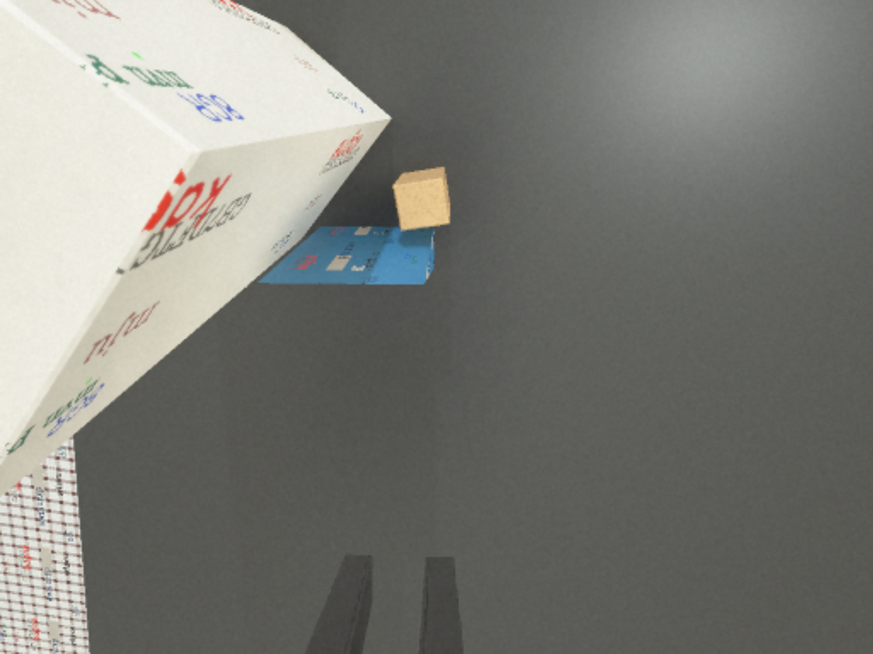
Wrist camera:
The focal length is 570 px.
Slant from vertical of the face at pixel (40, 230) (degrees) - 90°
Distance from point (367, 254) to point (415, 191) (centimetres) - 3.7 centimetres
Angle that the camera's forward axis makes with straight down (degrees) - 21°
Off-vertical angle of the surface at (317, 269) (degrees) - 0°
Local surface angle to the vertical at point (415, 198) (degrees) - 90°
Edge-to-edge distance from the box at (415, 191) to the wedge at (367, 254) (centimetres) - 0.9 centimetres
